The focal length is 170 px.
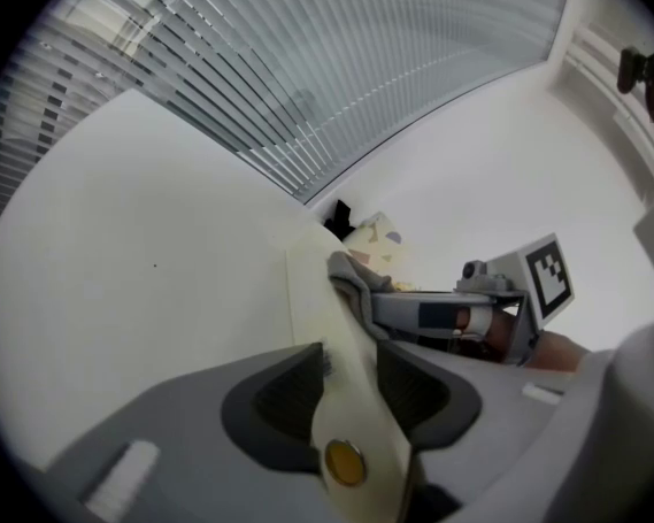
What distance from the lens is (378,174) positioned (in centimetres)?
56.9

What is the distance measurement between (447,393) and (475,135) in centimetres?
100.8

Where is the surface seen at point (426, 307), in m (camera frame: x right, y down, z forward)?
(0.074, 0.034, 0.114)

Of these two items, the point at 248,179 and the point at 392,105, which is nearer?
the point at 248,179

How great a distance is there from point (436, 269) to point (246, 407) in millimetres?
707

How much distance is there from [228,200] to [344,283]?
17.3cm

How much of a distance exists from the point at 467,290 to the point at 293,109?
1.502 ft

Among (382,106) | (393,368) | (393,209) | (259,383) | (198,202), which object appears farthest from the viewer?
(393,209)

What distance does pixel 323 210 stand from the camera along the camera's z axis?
1.957 ft

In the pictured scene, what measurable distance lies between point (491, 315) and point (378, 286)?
0.095 metres

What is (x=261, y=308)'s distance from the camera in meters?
0.139

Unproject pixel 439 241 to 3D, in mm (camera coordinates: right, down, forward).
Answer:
(439, -78, 595)

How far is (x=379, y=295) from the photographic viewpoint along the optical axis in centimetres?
13.5

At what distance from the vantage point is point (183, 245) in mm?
107

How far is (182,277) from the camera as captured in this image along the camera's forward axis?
9.4 centimetres

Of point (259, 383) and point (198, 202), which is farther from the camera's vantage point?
point (198, 202)

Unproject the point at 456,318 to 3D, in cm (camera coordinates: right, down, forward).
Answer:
(9.5, 4.3, 10.5)

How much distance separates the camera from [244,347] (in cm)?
10.4

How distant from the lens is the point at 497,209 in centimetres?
48.6

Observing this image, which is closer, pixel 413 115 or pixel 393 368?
pixel 393 368

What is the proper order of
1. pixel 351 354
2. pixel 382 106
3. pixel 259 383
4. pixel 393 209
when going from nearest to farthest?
1. pixel 259 383
2. pixel 351 354
3. pixel 382 106
4. pixel 393 209

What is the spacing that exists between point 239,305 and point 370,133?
1.876 ft

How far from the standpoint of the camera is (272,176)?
43.8 cm
